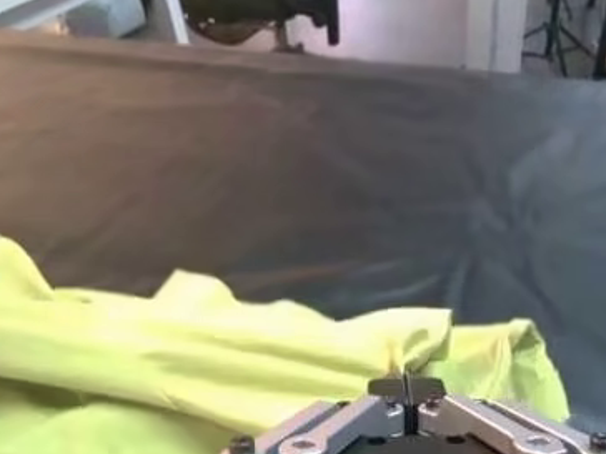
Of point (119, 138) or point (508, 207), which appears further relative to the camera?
point (119, 138)

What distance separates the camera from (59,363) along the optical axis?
0.903 feet

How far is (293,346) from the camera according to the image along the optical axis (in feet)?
0.83

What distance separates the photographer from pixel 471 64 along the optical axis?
114.3 centimetres

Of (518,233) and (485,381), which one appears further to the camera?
(518,233)

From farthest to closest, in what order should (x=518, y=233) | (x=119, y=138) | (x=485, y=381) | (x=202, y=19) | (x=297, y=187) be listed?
1. (x=202, y=19)
2. (x=119, y=138)
3. (x=297, y=187)
4. (x=518, y=233)
5. (x=485, y=381)

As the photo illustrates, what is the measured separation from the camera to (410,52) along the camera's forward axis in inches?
101.36

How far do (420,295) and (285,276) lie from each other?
8.4cm

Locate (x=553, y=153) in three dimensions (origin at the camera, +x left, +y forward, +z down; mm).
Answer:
(-192, 401, -56)

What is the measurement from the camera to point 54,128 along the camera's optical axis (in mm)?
533

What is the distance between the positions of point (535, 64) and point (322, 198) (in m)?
2.19

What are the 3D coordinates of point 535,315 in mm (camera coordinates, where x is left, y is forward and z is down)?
(-129, 287, 49)

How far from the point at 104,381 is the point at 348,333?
0.377 feet

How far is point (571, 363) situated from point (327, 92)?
0.35 meters

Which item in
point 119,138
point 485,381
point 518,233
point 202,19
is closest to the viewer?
point 485,381

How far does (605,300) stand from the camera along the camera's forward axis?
0.29 m

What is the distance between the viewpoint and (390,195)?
38.9 cm

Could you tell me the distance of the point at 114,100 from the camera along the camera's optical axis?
1.847 ft

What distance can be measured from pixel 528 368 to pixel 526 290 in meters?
0.07

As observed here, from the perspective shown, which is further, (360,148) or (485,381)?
(360,148)

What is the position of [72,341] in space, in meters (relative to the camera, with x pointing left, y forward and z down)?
(0.107, 0.272, 0.055)

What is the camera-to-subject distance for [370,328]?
0.832 ft

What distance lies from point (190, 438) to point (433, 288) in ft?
0.51
